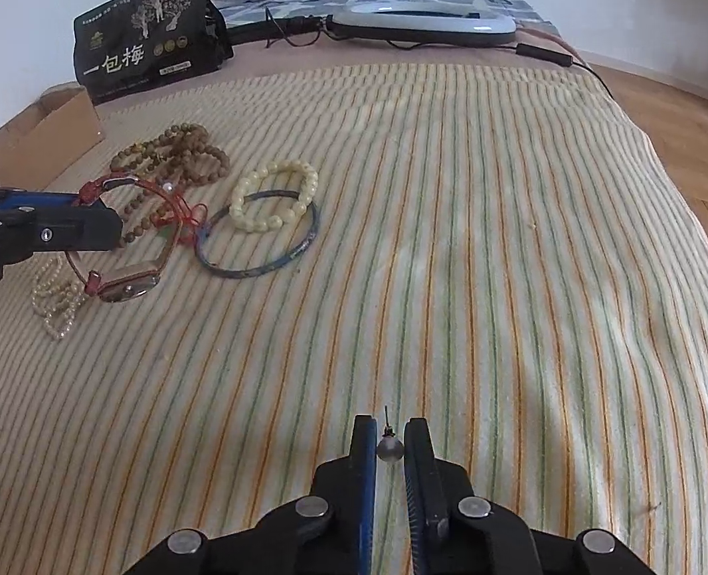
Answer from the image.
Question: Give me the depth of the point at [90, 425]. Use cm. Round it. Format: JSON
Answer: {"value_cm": 15}

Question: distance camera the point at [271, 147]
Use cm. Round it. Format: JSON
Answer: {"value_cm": 28}

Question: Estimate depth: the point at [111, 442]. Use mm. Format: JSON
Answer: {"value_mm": 145}

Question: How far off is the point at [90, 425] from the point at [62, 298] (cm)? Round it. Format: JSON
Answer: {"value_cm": 10}

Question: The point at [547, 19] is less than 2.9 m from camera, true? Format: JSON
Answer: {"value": true}

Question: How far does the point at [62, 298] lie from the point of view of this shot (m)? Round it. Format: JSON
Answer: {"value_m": 0.21}

